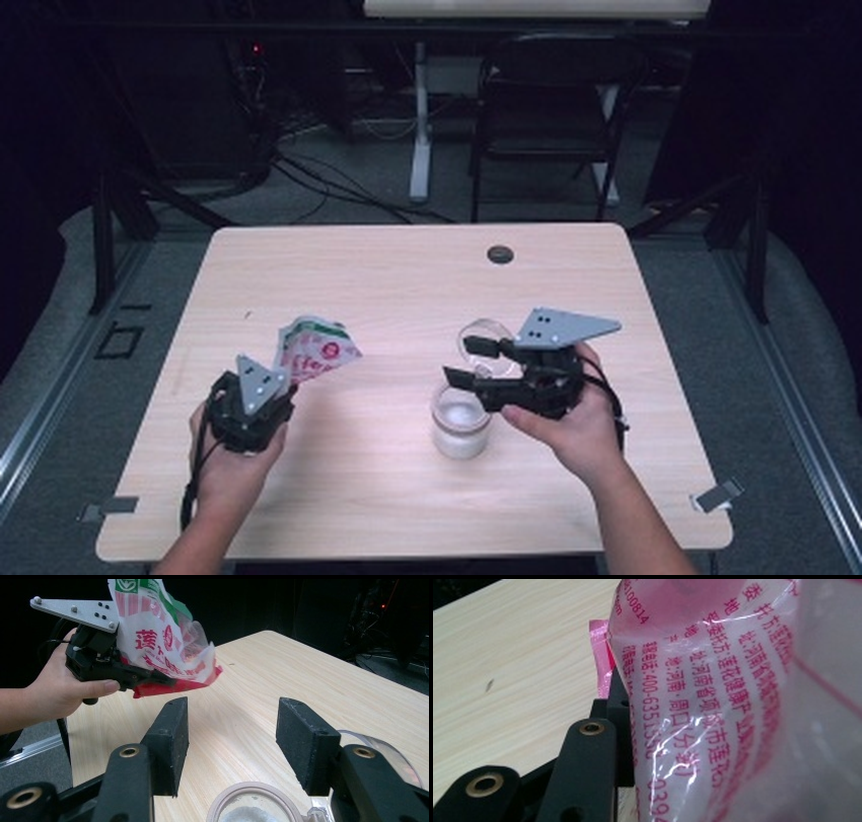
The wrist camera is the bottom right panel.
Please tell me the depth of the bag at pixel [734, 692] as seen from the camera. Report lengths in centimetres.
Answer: 8.2 centimeters
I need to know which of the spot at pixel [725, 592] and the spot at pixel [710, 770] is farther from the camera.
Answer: the spot at pixel [725, 592]
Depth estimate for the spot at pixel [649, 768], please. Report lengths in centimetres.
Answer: 7.4 centimeters
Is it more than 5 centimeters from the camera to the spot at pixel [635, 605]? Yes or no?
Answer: yes
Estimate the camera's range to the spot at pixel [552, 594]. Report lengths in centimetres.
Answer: 36.9 centimeters
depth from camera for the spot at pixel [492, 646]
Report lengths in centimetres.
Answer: 33.4 centimeters
